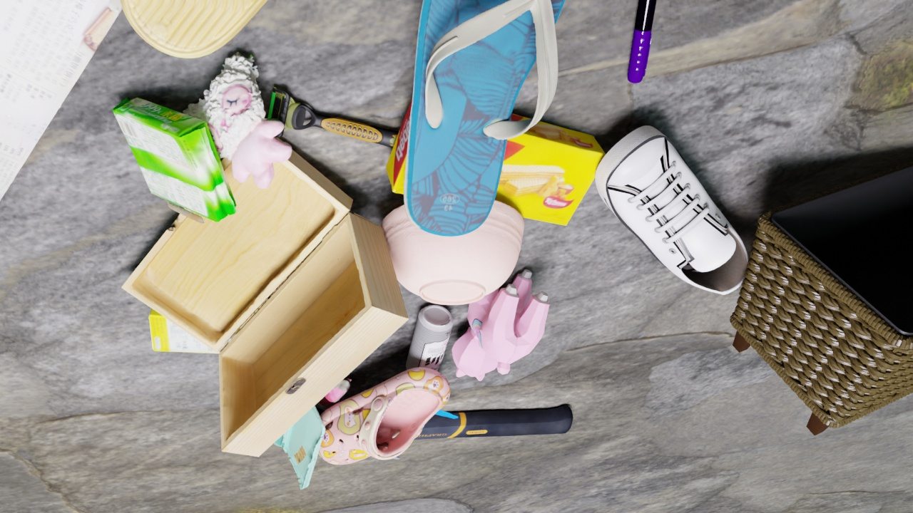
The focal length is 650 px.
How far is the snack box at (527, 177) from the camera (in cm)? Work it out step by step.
Endpoints: (392, 144), (591, 183)
Actual size ≈ 19.8 cm
Apparent size = √((591 − 392)² + (183 − 144)²) = 203 px
Depth = focal length × actual size / apparent size = 650 × 19.8 / 203 = 63.4 cm
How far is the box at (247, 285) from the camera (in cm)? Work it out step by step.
Endpoints: (220, 439), (396, 278)
Actual size ≈ 24.1 cm
Apparent size = √((396 − 220)² + (439 − 278)²) = 239 px
Depth = focal length × actual size / apparent size = 650 × 24.1 / 239 = 65.5 cm
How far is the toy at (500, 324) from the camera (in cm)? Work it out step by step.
Endpoints: (452, 360), (548, 299)
Actual size ≈ 13.3 cm
Apparent size = √((548 − 452)² + (360 − 299)²) = 114 px
Depth = focal length × actual size / apparent size = 650 × 13.3 / 114 = 75.8 cm
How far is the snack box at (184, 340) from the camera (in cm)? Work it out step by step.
Endpoints: (150, 311), (217, 353)
Actual size ≈ 9.3 cm
Apparent size = √((217 − 150)² + (353 − 311)²) = 79 px
Depth = focal length × actual size / apparent size = 650 × 9.3 / 79 = 76.5 cm
